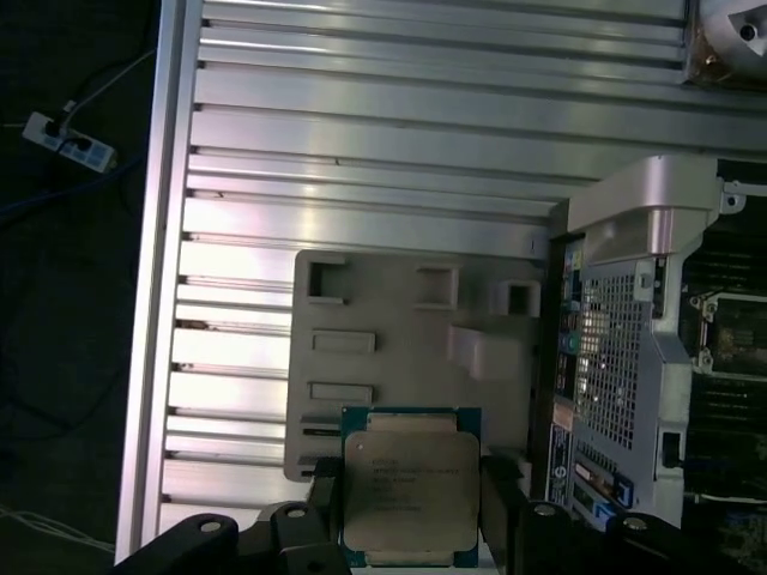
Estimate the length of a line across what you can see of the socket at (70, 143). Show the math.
Physical span: about 24.1 cm
Opposite edges: (27, 123), (114, 165)
Span in pixels = sqrt((114 - 27)^2 + (165 - 123)^2) = 97 px
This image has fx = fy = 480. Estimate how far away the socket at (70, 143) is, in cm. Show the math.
Depth = focal length * physical span / span in pixels = 480 * 24.1 / 97 = 119.3 cm
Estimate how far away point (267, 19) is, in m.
0.434
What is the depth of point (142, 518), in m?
0.422
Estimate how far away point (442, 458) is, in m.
0.150
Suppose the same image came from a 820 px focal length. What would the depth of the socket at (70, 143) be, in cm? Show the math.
Depth = focal length * physical span / span in pixels = 820 * 24.1 / 97 = 203.7 cm
